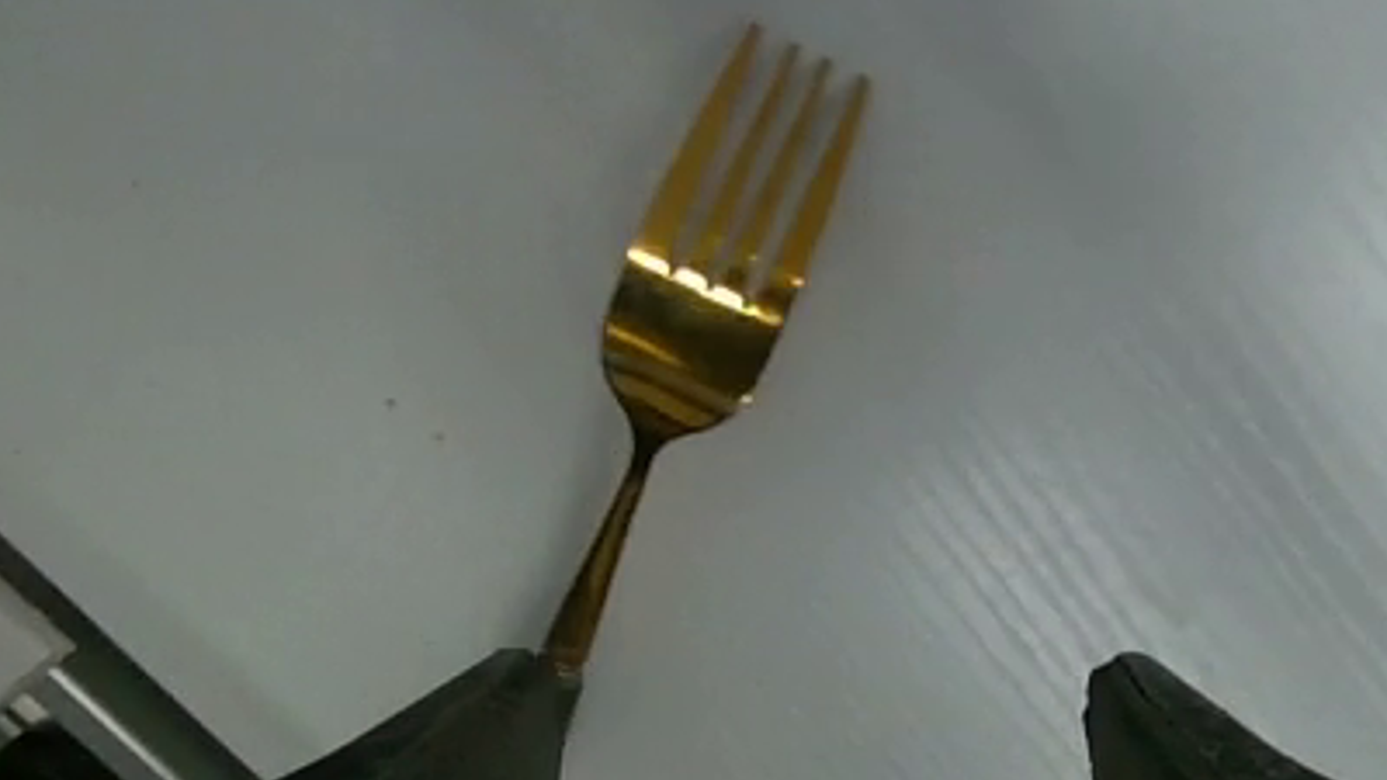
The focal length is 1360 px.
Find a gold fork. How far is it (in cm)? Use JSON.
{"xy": [709, 286], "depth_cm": 19.5}
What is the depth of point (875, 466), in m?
0.21
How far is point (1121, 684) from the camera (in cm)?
13.9
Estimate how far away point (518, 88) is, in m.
0.19
